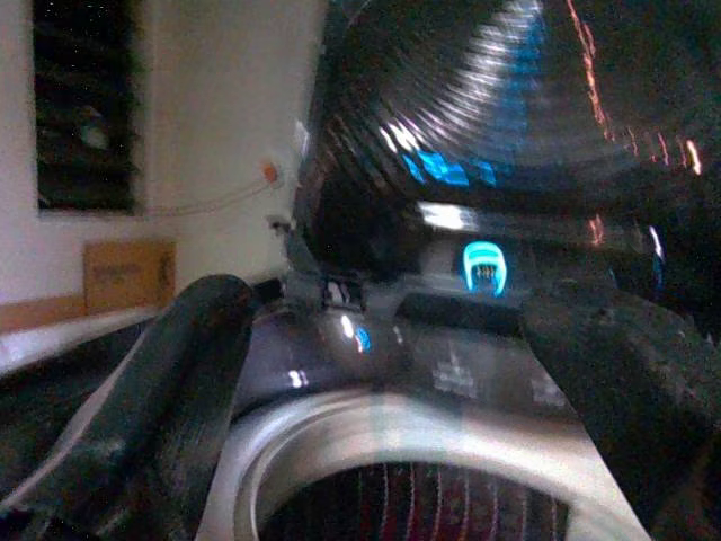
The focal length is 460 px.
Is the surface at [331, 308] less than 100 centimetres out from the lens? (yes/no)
yes
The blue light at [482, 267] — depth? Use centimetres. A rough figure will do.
45
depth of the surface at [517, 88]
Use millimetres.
437
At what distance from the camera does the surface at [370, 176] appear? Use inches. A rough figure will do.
19
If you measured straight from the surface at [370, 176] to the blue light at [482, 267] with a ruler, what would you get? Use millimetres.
149
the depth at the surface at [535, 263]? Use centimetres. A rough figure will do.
43
